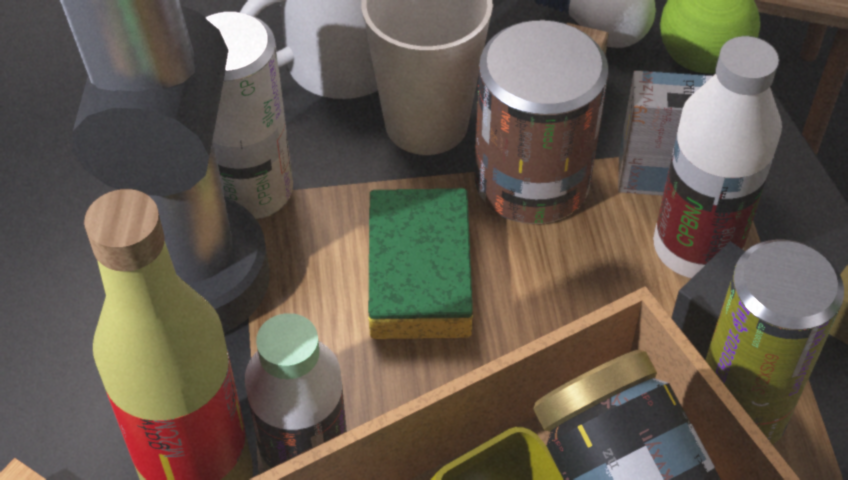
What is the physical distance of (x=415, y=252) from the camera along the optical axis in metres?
0.788

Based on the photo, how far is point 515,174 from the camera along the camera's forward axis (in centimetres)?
79.6

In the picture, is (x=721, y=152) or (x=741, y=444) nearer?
(x=741, y=444)

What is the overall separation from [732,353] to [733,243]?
115mm

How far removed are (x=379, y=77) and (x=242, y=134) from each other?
0.104 m

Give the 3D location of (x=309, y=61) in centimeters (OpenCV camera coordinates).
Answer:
(-7.5, -11.7, 87.9)

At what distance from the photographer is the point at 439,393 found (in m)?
0.677

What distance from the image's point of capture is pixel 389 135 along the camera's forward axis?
2.875 ft

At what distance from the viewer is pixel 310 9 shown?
839 millimetres

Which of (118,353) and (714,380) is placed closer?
(118,353)

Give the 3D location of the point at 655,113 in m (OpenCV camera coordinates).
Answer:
(0.136, -0.075, 0.788)

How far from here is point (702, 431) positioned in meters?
0.710

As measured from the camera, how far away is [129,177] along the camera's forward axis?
67.3 centimetres

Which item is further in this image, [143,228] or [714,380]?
[714,380]

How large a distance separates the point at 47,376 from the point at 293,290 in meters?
0.151

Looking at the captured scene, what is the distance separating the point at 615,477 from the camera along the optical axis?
0.596 m

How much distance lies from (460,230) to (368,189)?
83 millimetres
